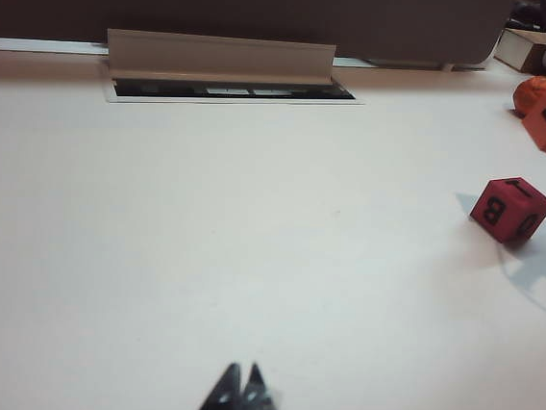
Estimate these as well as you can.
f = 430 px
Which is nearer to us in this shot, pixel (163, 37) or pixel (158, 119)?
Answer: Pixel (158, 119)
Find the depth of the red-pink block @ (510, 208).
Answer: Approximately 18.0 inches
